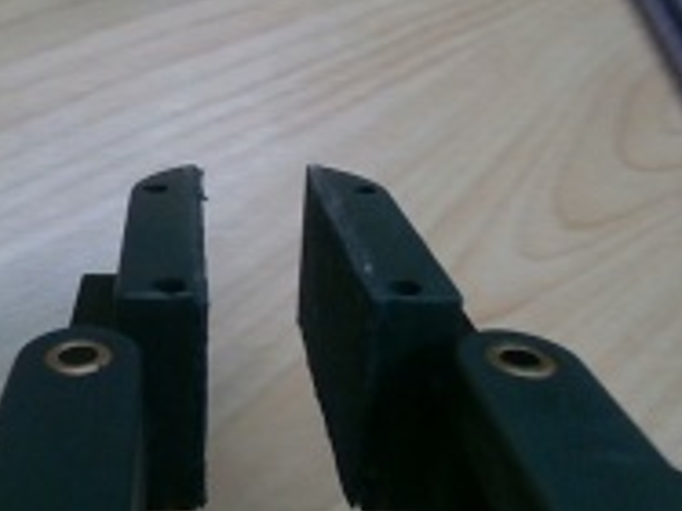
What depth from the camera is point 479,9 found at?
20.7cm

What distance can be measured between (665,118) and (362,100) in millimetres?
83

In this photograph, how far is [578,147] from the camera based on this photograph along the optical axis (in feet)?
0.635

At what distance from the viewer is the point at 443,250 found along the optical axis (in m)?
0.162

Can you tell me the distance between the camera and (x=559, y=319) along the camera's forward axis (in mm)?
165

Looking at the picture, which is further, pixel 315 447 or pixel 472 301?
pixel 472 301

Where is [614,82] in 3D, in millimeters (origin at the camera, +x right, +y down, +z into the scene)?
(67, -44, 212)

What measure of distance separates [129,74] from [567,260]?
0.096 m

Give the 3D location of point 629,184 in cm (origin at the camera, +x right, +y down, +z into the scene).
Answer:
(6.3, -1.7, 19.4)

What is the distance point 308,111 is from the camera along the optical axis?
167 mm

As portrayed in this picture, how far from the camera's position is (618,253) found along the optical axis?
0.593 ft

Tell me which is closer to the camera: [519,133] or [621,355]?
[621,355]

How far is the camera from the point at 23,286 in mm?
123

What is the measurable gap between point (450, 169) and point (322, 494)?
76 millimetres

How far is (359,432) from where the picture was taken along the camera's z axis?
7.9 centimetres

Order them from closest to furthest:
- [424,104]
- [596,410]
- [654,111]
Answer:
[596,410], [424,104], [654,111]

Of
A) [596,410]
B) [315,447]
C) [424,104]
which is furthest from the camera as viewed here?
[424,104]

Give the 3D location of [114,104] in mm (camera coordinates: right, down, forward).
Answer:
(-44, -29, 148)

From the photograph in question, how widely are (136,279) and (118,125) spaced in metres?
0.080

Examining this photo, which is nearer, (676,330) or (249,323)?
(249,323)

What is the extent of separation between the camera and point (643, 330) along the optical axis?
0.172 m

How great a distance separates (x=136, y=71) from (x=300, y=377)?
0.069 metres

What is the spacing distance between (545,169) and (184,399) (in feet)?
0.425
